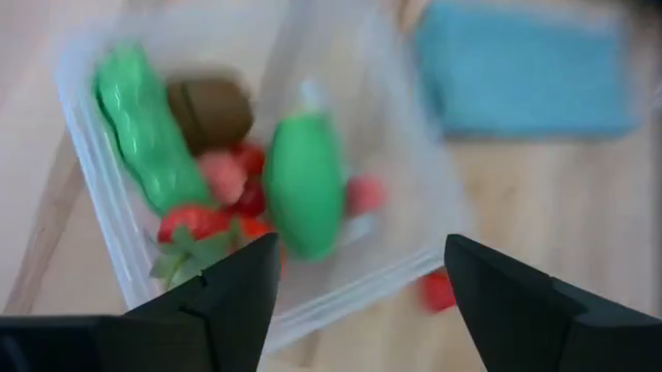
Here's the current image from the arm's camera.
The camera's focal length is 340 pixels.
> Should the hand be moved left or right to match up with the strawberry at (194, 231)?
left
> What's the camera's distance to the strawberry at (194, 231)? Give it in cm.
13.0 cm
